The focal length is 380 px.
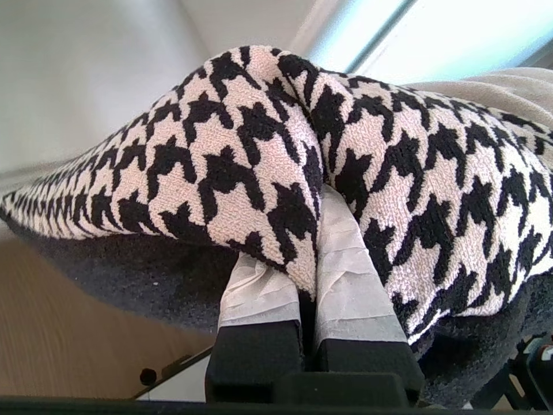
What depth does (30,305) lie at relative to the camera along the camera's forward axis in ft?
2.207

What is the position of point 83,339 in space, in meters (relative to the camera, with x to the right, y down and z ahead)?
(-0.363, 0.248, 0.689)

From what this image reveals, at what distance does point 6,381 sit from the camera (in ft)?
1.994

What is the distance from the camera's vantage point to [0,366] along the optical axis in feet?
2.010

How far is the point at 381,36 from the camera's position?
745 millimetres

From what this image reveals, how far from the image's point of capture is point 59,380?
2.107 ft

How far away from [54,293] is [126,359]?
18.7 centimetres

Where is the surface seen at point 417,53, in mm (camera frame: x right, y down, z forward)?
(317, -345, 867)

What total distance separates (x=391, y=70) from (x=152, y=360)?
31.72 inches

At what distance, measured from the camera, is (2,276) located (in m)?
0.668

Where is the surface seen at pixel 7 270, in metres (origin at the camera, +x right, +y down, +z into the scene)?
(-0.498, 0.117, 0.674)

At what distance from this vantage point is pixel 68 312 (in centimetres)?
69.8

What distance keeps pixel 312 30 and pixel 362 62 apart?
8.31 inches

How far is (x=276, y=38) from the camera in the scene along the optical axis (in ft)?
2.188

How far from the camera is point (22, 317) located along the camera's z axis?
65.9 centimetres

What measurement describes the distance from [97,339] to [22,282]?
0.178 metres
